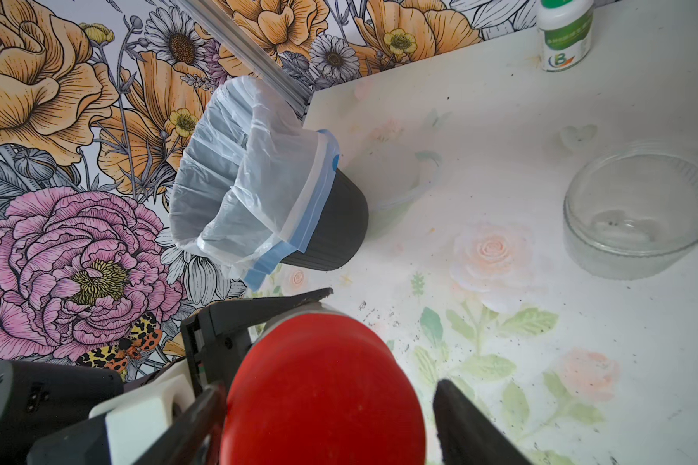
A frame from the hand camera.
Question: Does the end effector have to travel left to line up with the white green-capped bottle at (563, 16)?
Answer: No

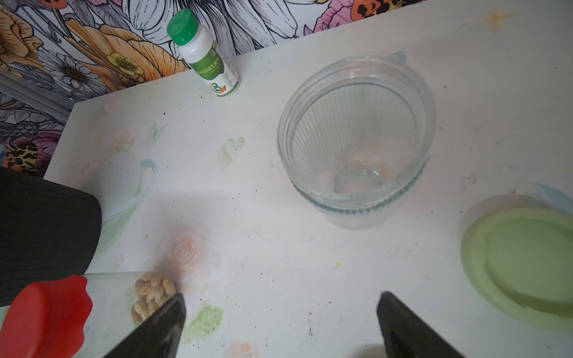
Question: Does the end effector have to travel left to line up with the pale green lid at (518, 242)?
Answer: No

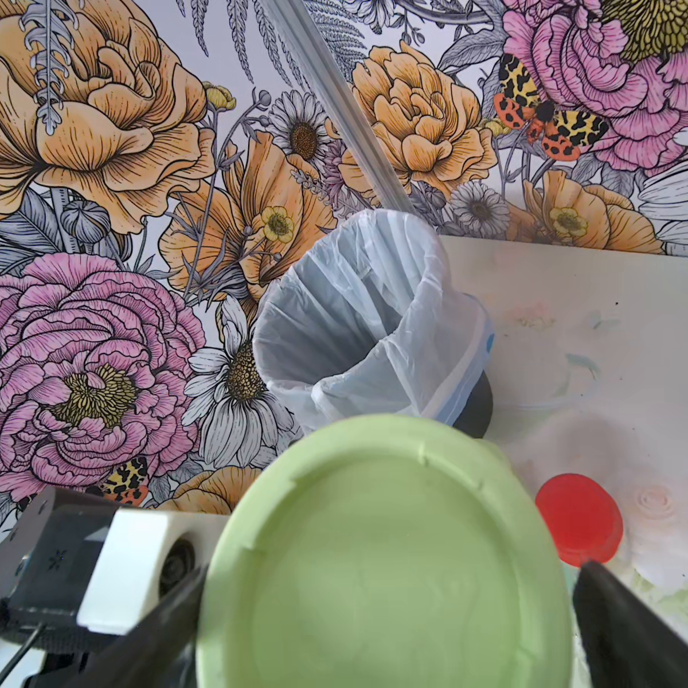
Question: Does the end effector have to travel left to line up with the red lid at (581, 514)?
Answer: No

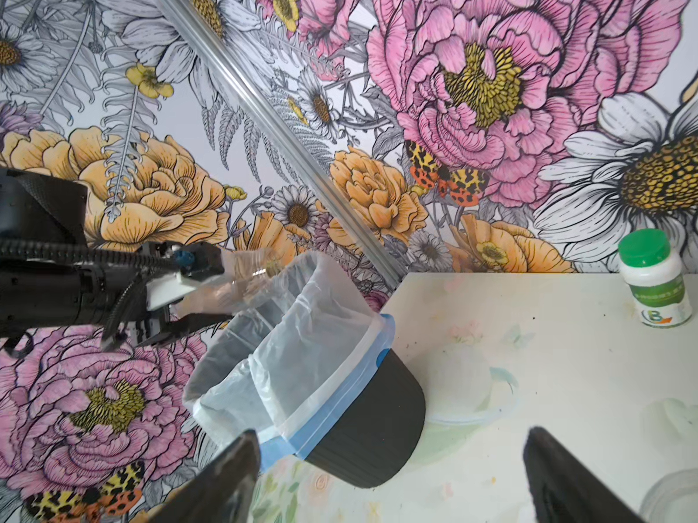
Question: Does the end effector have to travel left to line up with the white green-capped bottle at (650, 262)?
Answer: No

